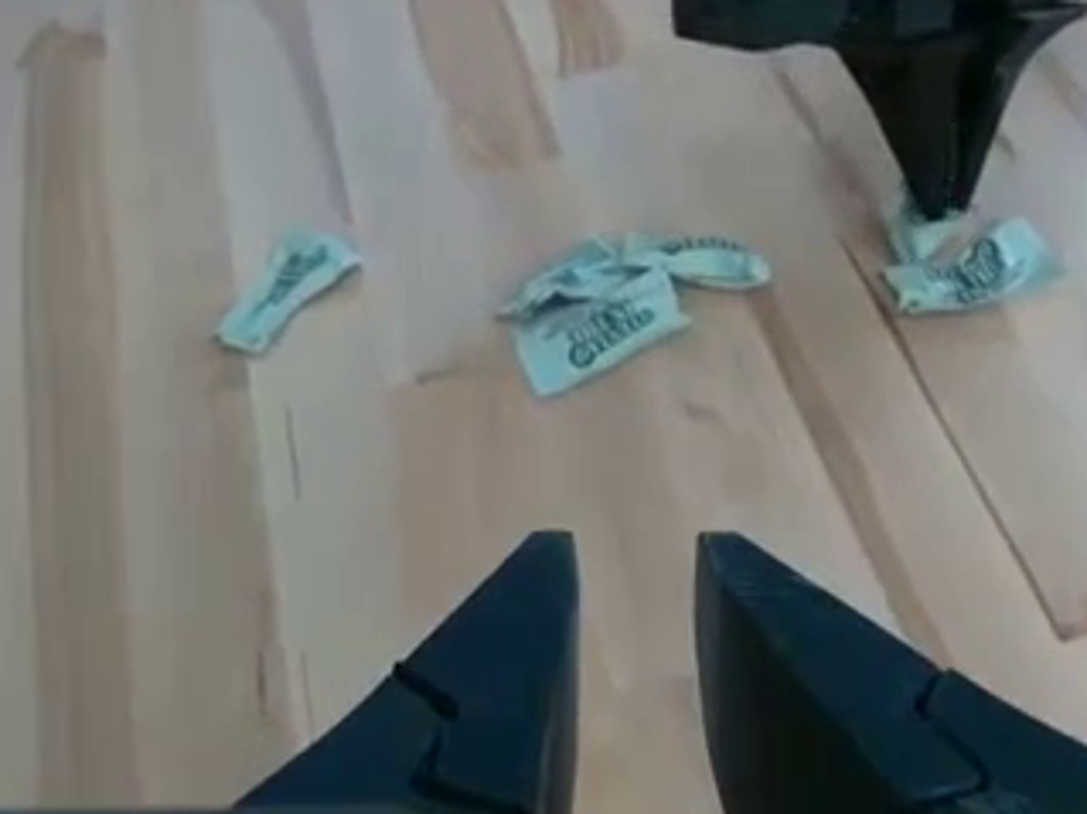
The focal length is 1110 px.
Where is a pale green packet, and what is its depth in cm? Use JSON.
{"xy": [311, 257], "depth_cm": 40.9}
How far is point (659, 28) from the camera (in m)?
0.488
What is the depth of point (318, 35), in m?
0.490
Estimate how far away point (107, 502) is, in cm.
35.7
